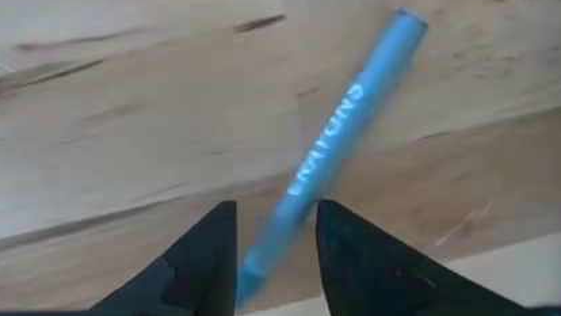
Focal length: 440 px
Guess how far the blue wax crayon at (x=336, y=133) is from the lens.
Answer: 111 millimeters
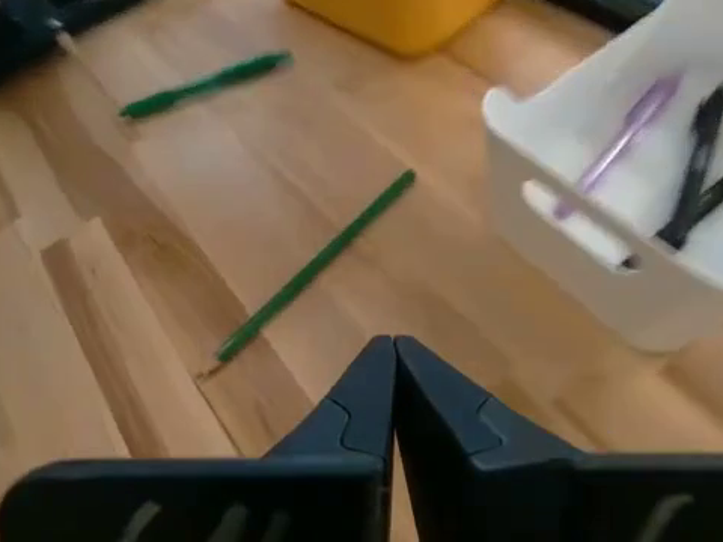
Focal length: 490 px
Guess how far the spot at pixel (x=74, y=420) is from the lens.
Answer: 250 millimeters
